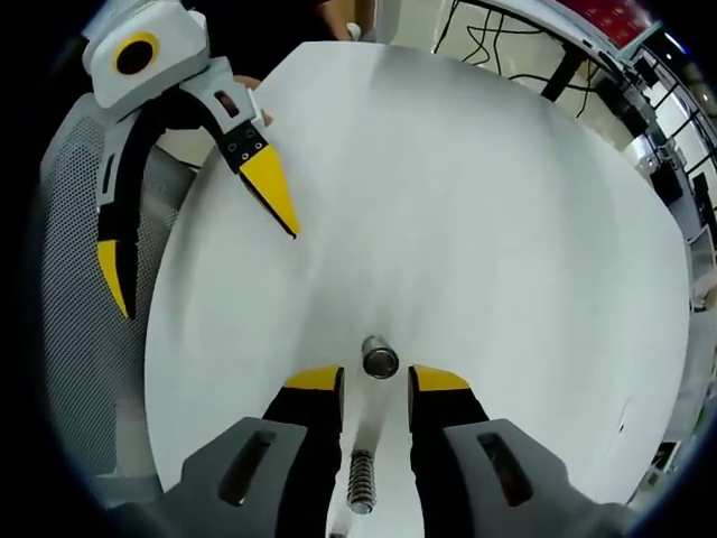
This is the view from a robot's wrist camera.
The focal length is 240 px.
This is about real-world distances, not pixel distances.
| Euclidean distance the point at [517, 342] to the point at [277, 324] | 7 inches |
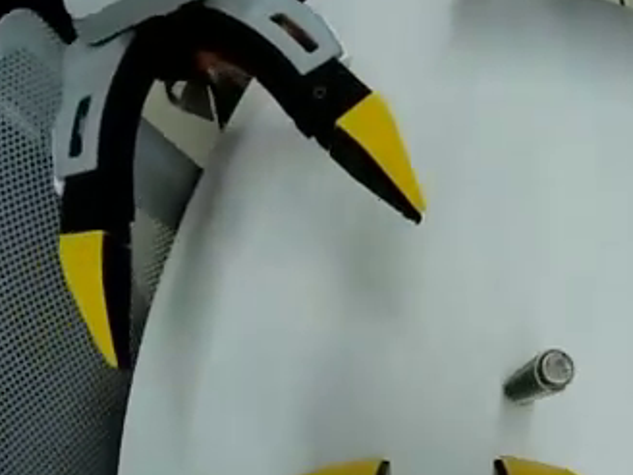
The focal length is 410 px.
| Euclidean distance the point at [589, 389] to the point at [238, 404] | 7 inches |
